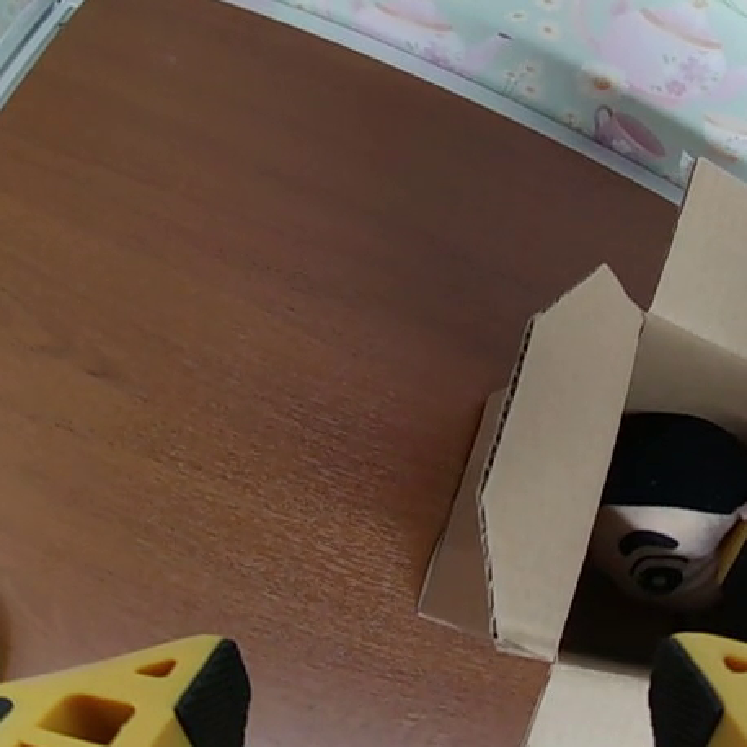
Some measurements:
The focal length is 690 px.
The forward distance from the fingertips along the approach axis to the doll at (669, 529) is 164 mm.
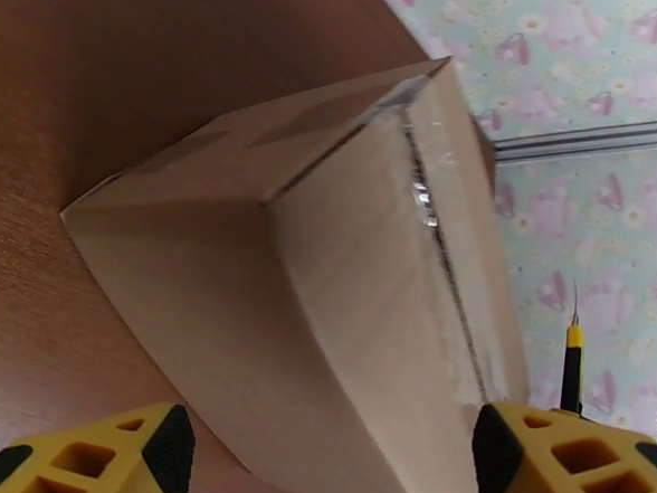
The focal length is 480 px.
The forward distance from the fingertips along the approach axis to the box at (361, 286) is 52 mm.
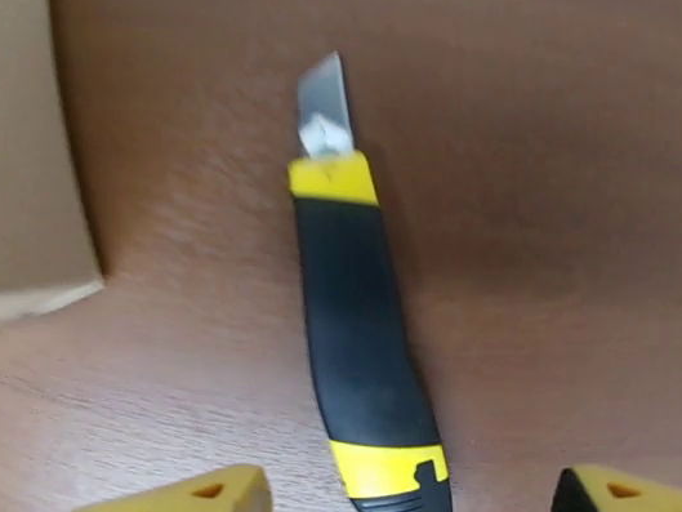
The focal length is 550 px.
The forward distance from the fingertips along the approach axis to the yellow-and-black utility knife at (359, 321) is 89 mm.
